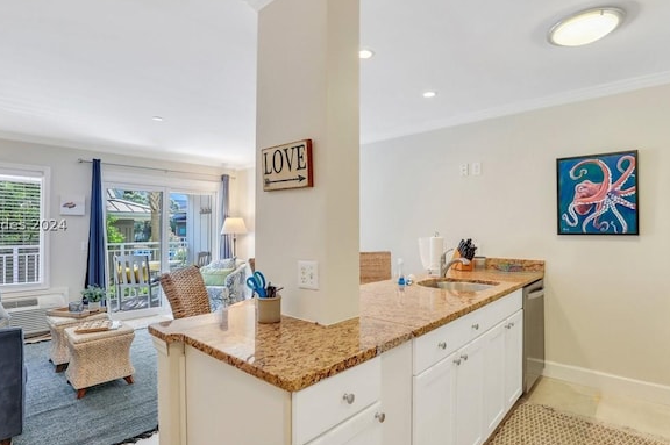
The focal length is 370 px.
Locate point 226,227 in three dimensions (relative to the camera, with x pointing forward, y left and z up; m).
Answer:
(6.33, 1.87, -0.08)

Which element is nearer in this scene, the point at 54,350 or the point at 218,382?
the point at 218,382

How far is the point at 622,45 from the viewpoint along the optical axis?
7.59 ft

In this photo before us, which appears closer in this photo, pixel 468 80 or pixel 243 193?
pixel 468 80

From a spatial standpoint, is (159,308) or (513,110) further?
(159,308)

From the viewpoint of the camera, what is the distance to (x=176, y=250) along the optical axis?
615 cm

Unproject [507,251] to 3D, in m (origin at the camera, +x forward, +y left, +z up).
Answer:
(3.44, -1.63, -0.27)

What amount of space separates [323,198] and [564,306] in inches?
109

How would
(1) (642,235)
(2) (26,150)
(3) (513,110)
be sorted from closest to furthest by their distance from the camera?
(1) (642,235)
(3) (513,110)
(2) (26,150)

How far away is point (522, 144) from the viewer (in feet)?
11.0

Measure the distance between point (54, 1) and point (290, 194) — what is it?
1647mm

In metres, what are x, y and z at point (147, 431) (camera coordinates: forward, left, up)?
(2.39, 1.22, -1.36)

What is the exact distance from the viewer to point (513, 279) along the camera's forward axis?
2832mm

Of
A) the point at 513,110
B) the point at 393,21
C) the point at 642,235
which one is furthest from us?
the point at 513,110

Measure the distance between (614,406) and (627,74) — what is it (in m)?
2.47

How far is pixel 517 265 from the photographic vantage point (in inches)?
132

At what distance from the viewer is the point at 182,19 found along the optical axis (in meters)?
2.05

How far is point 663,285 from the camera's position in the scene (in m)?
2.71

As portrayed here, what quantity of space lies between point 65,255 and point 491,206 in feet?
17.4

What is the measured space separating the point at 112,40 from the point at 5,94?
174 centimetres

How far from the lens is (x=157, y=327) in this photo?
1484 millimetres

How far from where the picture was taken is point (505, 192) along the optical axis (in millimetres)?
3449

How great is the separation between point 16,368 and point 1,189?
11.1ft
